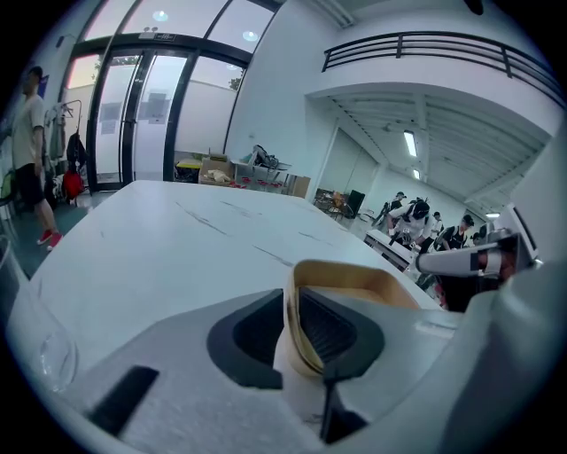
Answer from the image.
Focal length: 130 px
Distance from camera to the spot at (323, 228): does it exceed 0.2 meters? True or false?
True
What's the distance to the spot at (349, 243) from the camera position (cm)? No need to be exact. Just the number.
34
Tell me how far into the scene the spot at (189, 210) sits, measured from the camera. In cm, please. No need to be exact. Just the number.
25
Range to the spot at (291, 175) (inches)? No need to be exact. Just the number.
99
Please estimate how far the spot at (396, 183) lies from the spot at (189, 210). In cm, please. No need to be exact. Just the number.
605
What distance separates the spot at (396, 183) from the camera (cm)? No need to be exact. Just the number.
411
